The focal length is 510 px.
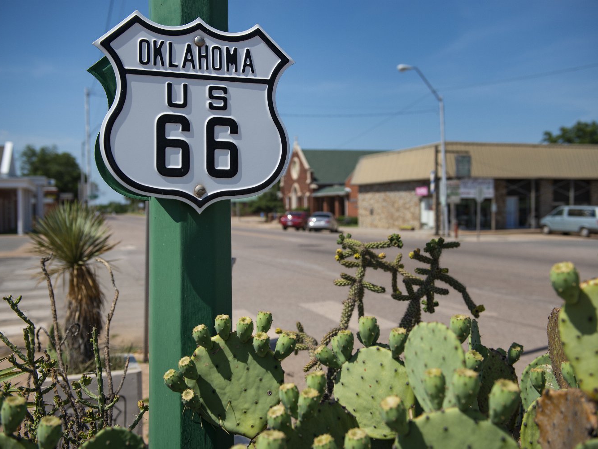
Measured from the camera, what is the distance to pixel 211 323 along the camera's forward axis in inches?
78.3

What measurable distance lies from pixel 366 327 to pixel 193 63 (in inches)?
48.1

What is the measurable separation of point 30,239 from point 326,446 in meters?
32.2

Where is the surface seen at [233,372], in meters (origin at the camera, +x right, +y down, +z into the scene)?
(-0.23, 0.51, 1.75)

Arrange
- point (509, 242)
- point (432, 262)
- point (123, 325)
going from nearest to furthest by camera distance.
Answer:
point (432, 262) → point (123, 325) → point (509, 242)

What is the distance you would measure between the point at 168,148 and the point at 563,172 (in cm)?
3858

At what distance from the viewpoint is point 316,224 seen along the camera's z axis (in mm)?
33822

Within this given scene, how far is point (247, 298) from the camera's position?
32.5 feet

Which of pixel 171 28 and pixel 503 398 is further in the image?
pixel 171 28

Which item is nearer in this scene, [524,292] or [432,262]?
[432,262]

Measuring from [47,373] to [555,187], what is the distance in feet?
129

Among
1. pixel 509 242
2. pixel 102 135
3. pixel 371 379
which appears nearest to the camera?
pixel 371 379

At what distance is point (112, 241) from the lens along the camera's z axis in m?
23.3

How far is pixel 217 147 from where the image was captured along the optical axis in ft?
6.78

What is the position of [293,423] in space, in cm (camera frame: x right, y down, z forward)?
(-2, 63, 162)

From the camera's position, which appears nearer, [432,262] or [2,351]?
[432,262]

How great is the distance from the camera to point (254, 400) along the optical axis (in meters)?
1.74

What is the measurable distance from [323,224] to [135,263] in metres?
18.7

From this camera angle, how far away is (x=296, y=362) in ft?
19.7

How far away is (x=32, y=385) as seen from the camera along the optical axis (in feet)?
13.9

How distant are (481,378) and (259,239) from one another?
2518 centimetres

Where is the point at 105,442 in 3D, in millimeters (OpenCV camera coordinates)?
(-513, 577, 1346)

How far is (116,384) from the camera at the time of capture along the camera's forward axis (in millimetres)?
4640
